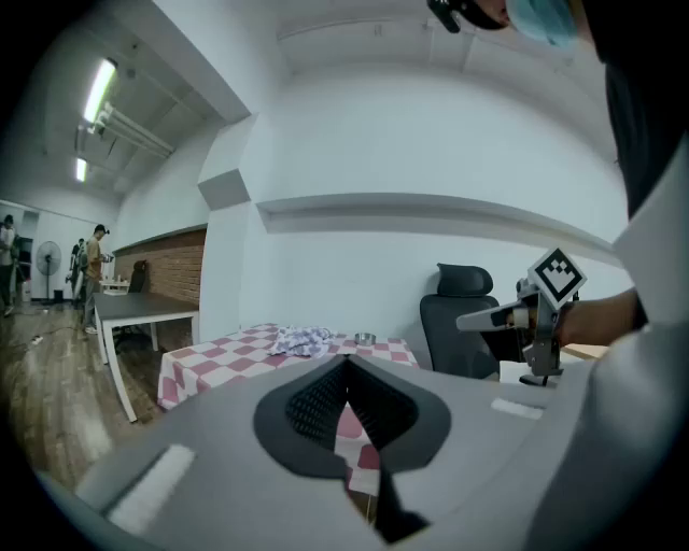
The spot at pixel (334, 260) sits 92 centimetres from the camera.
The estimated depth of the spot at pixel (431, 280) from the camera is 82 centimetres.
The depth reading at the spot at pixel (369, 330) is 86 centimetres.
